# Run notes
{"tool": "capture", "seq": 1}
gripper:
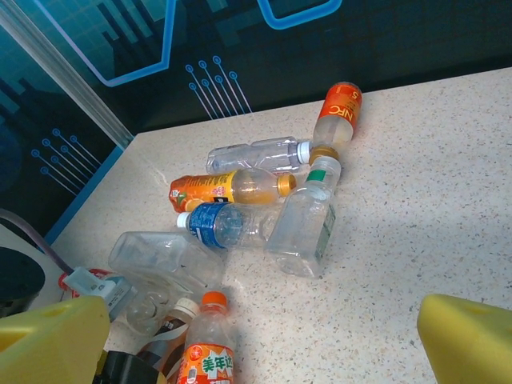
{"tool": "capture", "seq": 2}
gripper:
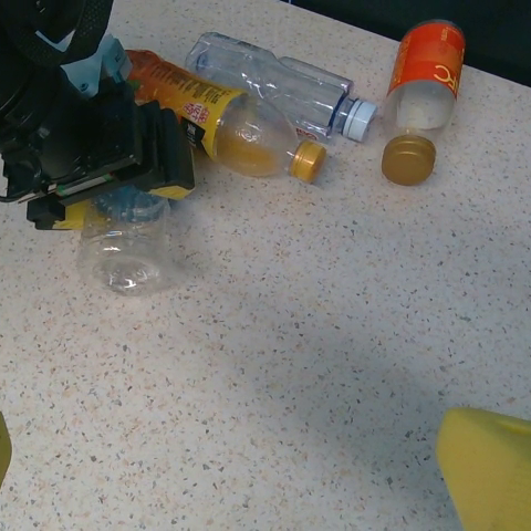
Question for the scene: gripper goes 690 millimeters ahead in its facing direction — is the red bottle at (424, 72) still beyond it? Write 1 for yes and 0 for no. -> 0
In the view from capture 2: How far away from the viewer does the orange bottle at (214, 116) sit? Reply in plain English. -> In camera coordinates, the orange bottle at (214, 116) has a depth of 344 millimeters.
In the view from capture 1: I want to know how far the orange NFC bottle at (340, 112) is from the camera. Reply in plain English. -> The z-distance from the camera to the orange NFC bottle at (340, 112) is 459 millimeters.
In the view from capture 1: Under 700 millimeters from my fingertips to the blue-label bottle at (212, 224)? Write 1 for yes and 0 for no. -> 1
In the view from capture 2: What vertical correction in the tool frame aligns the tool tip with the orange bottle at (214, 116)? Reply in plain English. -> The up/down move of the end effector in its own frame that lines it up with the orange bottle at (214, 116) is 29 millimeters up.
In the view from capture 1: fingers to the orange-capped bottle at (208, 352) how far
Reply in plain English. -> The gap between the jaw tips and the orange-capped bottle at (208, 352) is about 247 millimeters.
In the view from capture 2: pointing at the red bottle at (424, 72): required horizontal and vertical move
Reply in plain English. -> The sideways and vertical offset from the gripper's axis to the red bottle at (424, 72) is 172 millimeters to the right and 62 millimeters up.
